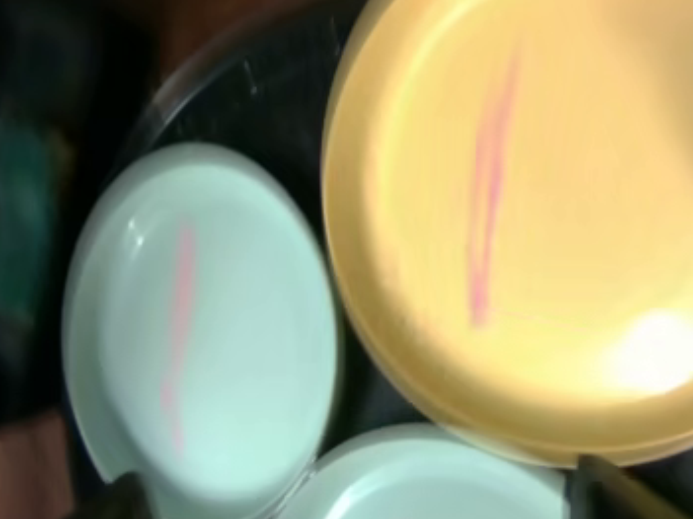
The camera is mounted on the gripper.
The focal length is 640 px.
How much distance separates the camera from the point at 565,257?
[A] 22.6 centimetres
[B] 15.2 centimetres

A

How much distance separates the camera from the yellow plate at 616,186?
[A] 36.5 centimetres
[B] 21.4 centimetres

B

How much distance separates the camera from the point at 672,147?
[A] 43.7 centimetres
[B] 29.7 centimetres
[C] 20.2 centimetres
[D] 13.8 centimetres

C

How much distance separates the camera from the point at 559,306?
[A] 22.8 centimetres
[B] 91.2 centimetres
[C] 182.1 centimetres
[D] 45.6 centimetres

A

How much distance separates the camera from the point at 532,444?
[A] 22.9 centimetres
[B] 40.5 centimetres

A

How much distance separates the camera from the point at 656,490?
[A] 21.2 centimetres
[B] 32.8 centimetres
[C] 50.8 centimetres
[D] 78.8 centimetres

A

